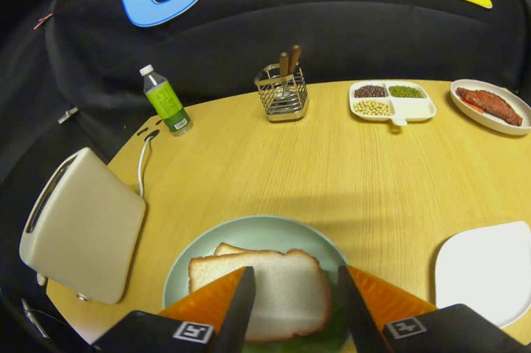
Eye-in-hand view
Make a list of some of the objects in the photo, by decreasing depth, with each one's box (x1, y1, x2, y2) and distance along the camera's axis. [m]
- metal wire utensil basket: [254, 63, 309, 121], 0.417 m
- green labeled bottle: [140, 64, 193, 136], 0.409 m
- white divided tray: [349, 80, 436, 126], 0.364 m
- white bread slice: [188, 250, 332, 343], 0.153 m

